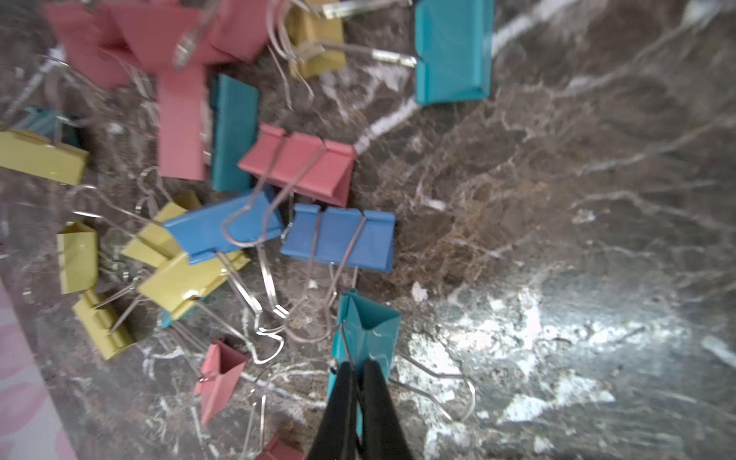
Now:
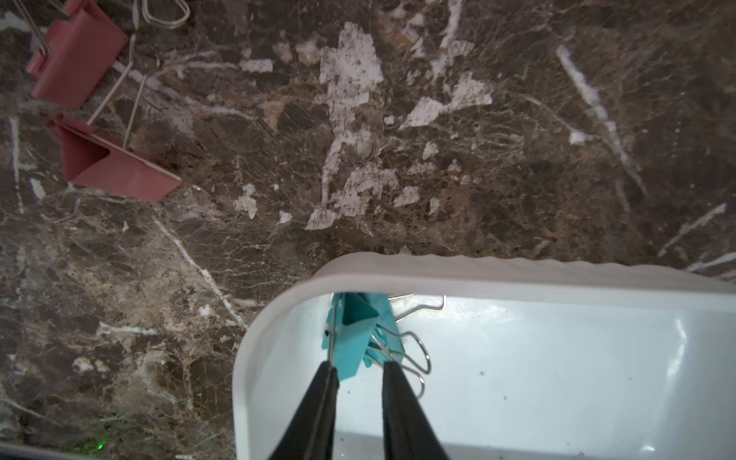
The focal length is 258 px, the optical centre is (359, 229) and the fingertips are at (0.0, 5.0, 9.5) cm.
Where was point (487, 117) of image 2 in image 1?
[613, 414]
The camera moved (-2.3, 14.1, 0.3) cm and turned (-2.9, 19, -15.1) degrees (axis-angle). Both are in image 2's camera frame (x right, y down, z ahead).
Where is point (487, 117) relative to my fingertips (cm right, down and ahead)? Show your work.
Same point in image 1: (613, 414)
Lens distortion: small
Without the rotation = (613, 414) rotated by (2.9, -19, 15.1) degrees = (439, 400)
Disparity in y = 400 - 117 = 283 px
Pixels from centre = 400 - 229 = 171 px
Depth = (focal length * move down - pixels from centre * move ahead) / disparity = (258 * 14.1 - 171 * 0.3) / 283 = (3637.8 - 51.3) / 283 = 3586.5 / 283 = 12.7 cm
Right of the camera ≈ 6.3 cm
Down from the camera ≈ -5.2 cm
From the fingertips = (right, down, depth) - fingertips = (6.3, -5.2, 12.7) - (0.0, 5.0, 9.5) = (6.3, -10.2, 3.2) cm
Between the fingers? no
